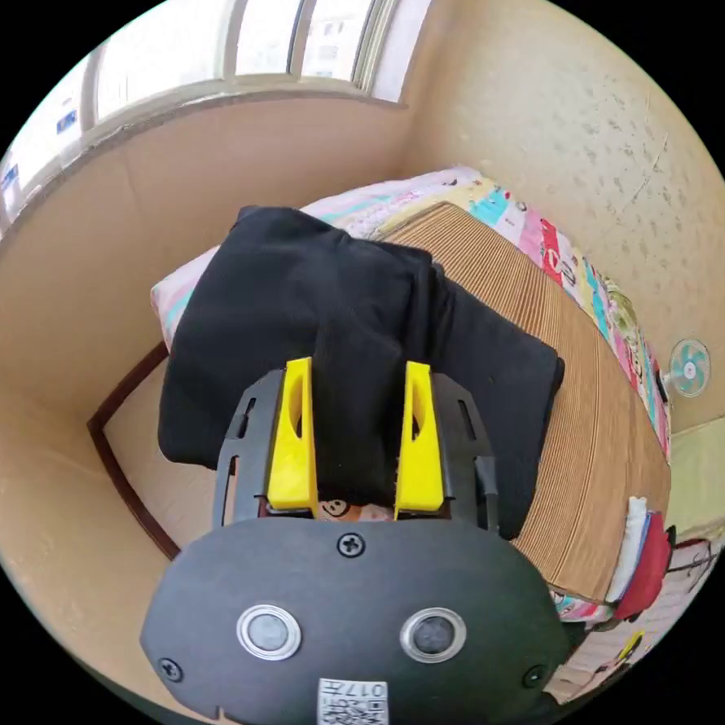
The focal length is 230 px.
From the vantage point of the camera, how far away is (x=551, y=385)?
425 millimetres

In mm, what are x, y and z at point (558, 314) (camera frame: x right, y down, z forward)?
(696, -173, 629)

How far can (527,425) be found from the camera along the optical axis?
1.267 feet

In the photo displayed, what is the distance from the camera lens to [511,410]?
397 mm

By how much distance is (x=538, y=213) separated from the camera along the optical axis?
3.869ft

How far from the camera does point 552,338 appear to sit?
0.562m

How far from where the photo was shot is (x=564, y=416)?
44.8 cm

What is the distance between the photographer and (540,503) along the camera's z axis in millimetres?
343

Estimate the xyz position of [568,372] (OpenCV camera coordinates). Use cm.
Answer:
(61.1, 2.7, 51.8)

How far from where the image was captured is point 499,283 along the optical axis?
607 millimetres

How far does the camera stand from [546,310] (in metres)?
0.614

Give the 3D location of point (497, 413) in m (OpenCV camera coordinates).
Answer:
(0.260, 0.097, 0.391)
